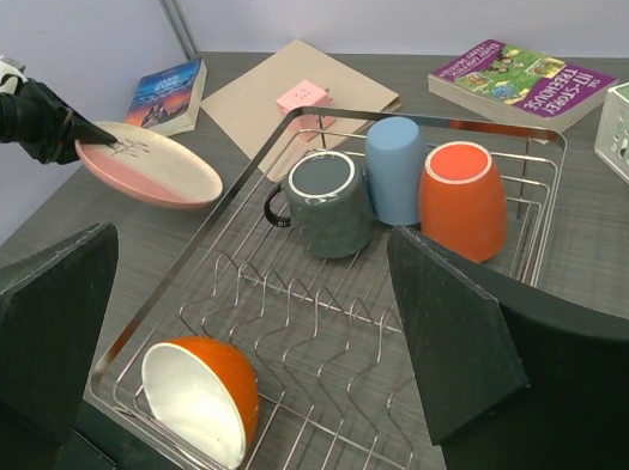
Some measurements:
Prompt: Which one, the grey mug at pixel column 325, row 188 or the orange mug at pixel column 461, row 182, is not the rightmost of the two?
[A] the grey mug [B] the orange mug
Response: A

Prompt: With x increasing rightward in the image, would sorting the list [the grey mug at pixel column 325, row 188, the orange mug at pixel column 461, row 182] by descending x leave it unchanged?
[A] no [B] yes
Response: A

